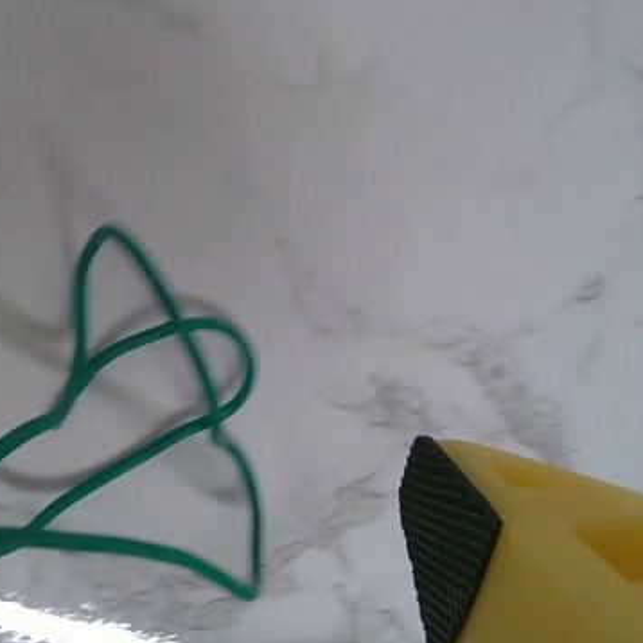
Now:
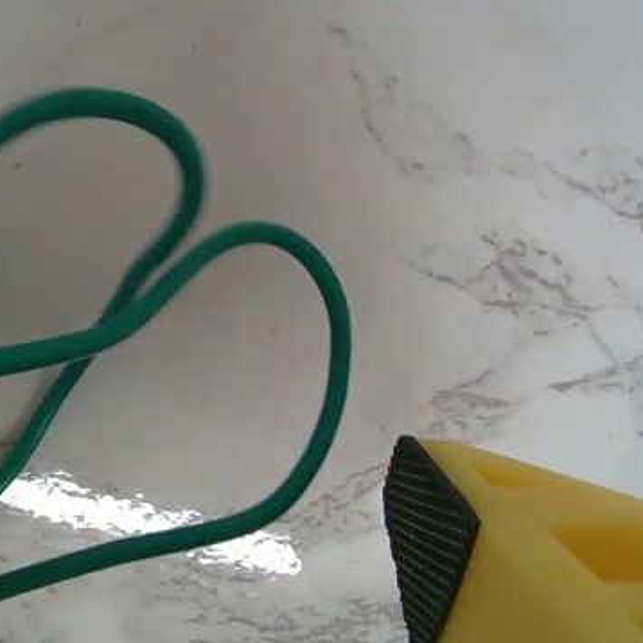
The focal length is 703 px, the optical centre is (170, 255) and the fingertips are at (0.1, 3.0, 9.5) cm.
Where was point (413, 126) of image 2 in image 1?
[325, 304]
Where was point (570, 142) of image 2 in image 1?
[424, 315]
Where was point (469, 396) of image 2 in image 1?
[360, 490]
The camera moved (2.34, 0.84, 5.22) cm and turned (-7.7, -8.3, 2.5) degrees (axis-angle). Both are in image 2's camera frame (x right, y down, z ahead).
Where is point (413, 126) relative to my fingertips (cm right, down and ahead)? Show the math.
Same point in image 1: (325, 304)
Lens distortion: small
Corrected for the turn = (325, 304) rotated by (7.7, 8.3, -2.5) degrees = (436, 200)
Parallax in y = 200 − 126 = 74 px
Pixels from centre = 200 − 255 = -55 px
Depth = (focal length × move down − pixels from centre × move ahead) / parallax = (703 × 0.84 − (-55) × 5.22) / 74 = (590.52 − (-287.1)) / 74 = 877.62 / 74 = 11.9 cm
Right of the camera = (x − centre x) × depth / focal length = (413 − 170) × 11.9 / 703 = 4.1 cm
Down from the camera = (y − centre y) × depth / focal length = (126 − 255) × 11.9 / 703 = -2.2 cm
From the fingertips = (right, down, depth) − fingertips = (4.1, -2.2, 11.9) − (0.1, 3.0, 9.5) = (4.0, -5.2, 2.4) cm
Between the fingers? no
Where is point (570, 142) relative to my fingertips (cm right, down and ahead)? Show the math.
Same point in image 1: (424, 315)
Lens distortion: small
Corrected for the turn = (424, 315) rotated by (7.7, 8.3, -2.5) degrees = (546, 207)
Parallax in y = 207 − 142 = 65 px
Pixels from centre = 207 − 255 = -48 px
Depth = (focal length × move down − pixels from centre × move ahead) / parallax = (703 × 0.84 − (-48) × 5.22) / 65 = (590.52 − (-250.56)) / 65 = 841.08 / 65 = 12.9 cm
Right of the camera = (x − centre x) × depth / focal length = (570 − 170) × 12.9 / 703 = 7.3 cm
Down from the camera = (y − centre y) × depth / focal length = (142 − 255) × 12.9 / 703 = -2.1 cm
From the fingertips = (right, down, depth) − fingertips = (7.3, -2.1, 12.9) − (0.1, 3.0, 9.5) = (7.2, -5.1, 3.4) cm
Between the fingers? no
